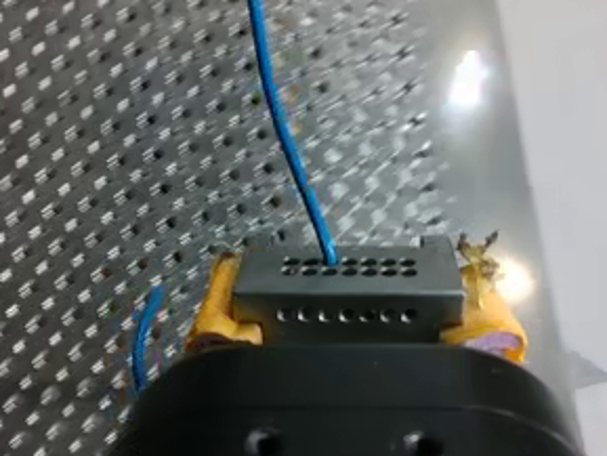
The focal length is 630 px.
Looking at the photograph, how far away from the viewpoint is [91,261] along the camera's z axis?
14.26 inches

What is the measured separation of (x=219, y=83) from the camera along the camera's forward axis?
36.6 centimetres

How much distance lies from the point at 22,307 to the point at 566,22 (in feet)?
1.18

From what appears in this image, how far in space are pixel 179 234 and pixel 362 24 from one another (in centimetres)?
16.1

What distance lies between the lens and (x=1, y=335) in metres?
0.36

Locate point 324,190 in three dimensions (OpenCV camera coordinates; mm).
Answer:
(12, -22, 364)

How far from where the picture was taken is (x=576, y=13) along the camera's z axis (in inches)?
14.98

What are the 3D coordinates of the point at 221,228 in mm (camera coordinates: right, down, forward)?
(-47, 0, 364)

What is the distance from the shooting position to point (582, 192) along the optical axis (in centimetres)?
37.7

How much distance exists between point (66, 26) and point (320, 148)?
15.7 centimetres

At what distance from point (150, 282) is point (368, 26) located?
194mm

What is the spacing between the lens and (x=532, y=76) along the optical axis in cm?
37.8

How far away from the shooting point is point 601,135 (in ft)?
1.24

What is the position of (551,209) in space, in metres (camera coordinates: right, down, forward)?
(0.152, -0.012, 0.377)

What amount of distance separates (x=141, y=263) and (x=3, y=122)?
0.11 m

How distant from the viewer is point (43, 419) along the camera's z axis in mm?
359

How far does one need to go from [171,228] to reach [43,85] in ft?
0.35

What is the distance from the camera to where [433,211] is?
364 mm
